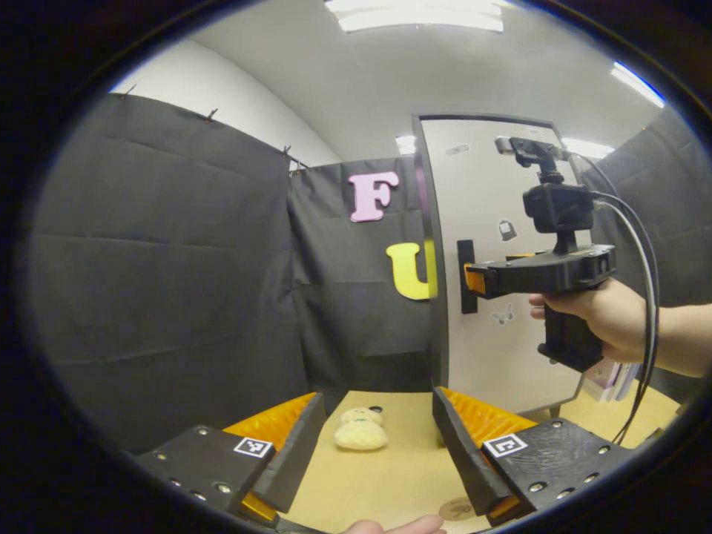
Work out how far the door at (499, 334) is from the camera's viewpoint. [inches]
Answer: Approximately 16.8 in.
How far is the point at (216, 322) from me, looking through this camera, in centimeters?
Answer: That's 89.7 cm.
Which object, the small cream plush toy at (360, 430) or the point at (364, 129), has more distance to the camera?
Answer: Looks like the point at (364, 129).
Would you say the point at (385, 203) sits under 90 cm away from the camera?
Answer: No
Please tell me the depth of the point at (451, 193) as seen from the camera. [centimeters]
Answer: Depth: 46.5 cm.
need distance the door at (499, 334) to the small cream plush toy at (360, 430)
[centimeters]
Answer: Around 51.8 cm.
